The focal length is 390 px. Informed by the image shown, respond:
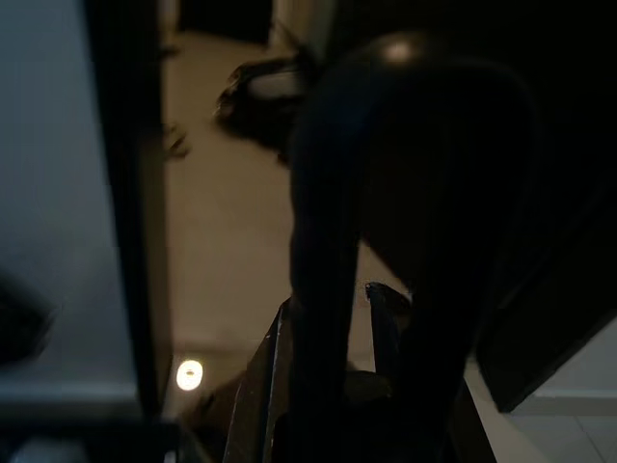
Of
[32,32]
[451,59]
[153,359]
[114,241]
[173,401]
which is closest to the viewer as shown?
[451,59]

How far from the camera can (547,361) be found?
759mm

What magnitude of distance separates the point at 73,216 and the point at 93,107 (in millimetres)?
125

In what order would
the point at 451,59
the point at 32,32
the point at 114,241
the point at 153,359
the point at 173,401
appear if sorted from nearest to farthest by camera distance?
the point at 451,59 → the point at 32,32 → the point at 114,241 → the point at 153,359 → the point at 173,401

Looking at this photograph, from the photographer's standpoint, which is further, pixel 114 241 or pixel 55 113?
pixel 114 241

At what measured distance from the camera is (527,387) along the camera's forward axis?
0.789 metres

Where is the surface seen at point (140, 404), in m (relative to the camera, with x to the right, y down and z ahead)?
(-0.264, 0.273, 0.621)

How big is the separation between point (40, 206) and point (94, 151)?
0.295 ft

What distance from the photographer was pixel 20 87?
0.314 m

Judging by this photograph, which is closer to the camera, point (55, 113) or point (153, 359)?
point (55, 113)

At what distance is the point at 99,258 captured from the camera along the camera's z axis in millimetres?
434

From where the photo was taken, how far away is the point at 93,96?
0.325 meters

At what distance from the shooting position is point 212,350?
0.808m

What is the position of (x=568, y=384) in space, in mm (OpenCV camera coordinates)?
(523, 302, 776)

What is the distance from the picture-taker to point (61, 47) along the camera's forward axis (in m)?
0.300

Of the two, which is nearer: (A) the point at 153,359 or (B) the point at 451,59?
(B) the point at 451,59

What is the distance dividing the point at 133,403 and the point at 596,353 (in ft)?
2.700

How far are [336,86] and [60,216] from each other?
0.423 meters

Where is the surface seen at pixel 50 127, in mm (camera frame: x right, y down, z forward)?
(-222, -91, 337)

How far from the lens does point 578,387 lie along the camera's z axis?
2.584 feet

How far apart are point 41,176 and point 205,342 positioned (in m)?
0.536

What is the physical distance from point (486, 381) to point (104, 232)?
2.802ft

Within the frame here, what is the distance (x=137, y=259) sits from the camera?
0.439 meters
